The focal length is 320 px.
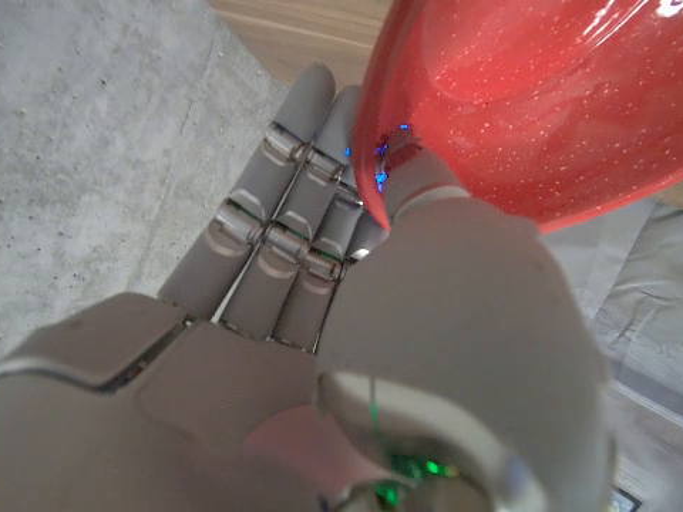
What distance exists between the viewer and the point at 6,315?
1.083 feet

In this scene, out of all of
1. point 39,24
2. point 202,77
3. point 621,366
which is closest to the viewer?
point 39,24

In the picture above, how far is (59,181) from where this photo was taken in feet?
1.086

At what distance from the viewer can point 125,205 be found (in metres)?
0.413

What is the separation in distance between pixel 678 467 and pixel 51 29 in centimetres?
76.5

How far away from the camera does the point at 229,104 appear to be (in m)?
0.509

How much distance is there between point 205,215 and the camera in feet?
1.828

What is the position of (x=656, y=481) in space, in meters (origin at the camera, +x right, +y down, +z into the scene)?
(0.340, 0.228, 0.379)

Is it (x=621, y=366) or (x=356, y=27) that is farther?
(x=621, y=366)

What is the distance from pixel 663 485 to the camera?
0.378 meters

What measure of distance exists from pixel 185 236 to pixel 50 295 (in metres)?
0.209

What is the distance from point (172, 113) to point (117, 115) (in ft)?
0.254

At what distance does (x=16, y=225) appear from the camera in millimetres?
309

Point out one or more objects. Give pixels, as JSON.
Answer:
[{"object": "bowl", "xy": [528, 98]}]

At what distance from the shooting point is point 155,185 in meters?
0.443

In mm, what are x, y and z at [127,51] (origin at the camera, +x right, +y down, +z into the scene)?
(-249, -218, 347)

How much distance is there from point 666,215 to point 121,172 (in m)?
0.671

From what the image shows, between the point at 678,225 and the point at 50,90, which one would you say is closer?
the point at 50,90
